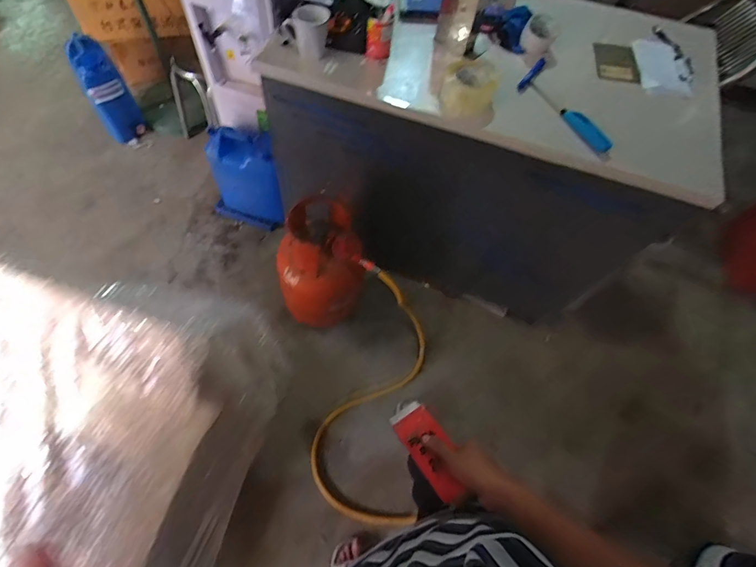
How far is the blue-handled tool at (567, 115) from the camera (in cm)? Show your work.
Edge pixels: (523, 76), (612, 147)
Actual size parallel to the image plane ≈ 25.8 cm
Size in pixels = √((612 - 523)² + (147 - 76)²) = 114 px
Focal length ≈ 390 px
Distance from the camera = focal length · actual size / size in pixels = 390 · 25.8 / 114 = 88.3 cm
